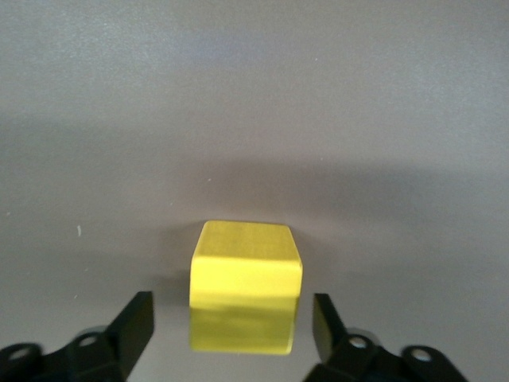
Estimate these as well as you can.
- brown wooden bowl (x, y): not in the image
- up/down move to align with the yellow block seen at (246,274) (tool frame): up by 2.6cm
